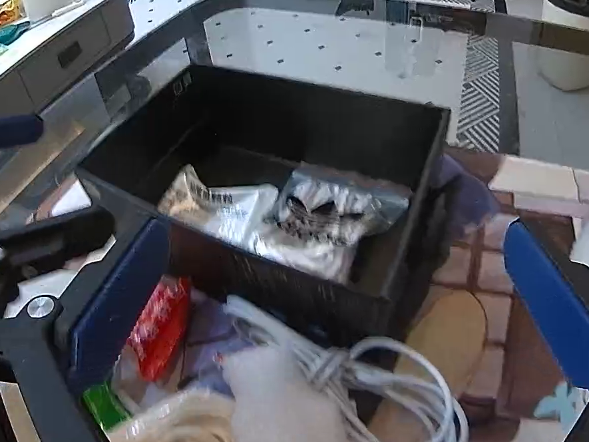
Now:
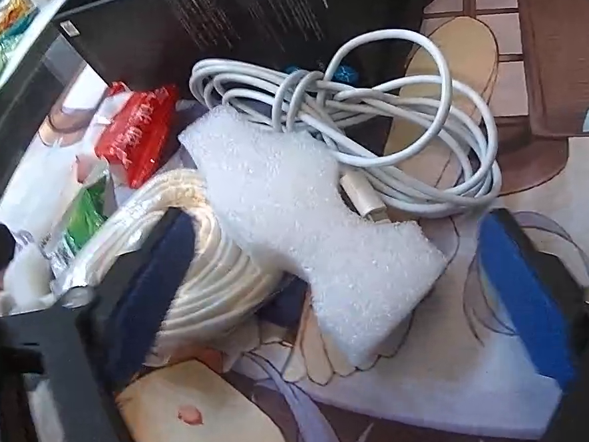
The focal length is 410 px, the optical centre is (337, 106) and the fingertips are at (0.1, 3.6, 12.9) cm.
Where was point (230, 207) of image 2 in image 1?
out of view
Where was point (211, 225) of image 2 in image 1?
out of view
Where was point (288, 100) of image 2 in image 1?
[319, 376]
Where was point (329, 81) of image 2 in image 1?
[351, 361]
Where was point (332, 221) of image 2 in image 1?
out of view
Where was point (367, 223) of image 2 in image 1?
out of view
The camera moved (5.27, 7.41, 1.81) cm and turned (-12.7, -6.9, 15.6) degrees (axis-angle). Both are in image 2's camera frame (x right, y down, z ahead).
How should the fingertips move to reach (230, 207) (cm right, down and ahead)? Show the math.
Match in image 1: out of view, so can't triangulate
Depth by eye ≈ 11.7 cm
Right of the camera ≈ -3.2 cm
Down from the camera ≈ 3.0 cm
From the fingertips = (right, down, depth) - fingertips = (-3.2, 3.0, 11.7) - (0.1, 3.6, 12.9) = (-3.3, -0.6, -1.2) cm
Is that point where the fingertips would close? maybe
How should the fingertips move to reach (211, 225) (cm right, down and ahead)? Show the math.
Match in image 1: out of view, so can't triangulate
Depth by eye ≈ 12.9 cm
Right of the camera ≈ -4.2 cm
Down from the camera ≈ 4.0 cm
From the fingertips = (right, down, depth) - fingertips = (-4.2, 4.0, 12.9) - (0.1, 3.6, 12.9) = (-4.3, 0.4, 0.0) cm
Is that point where the fingertips would close? maybe
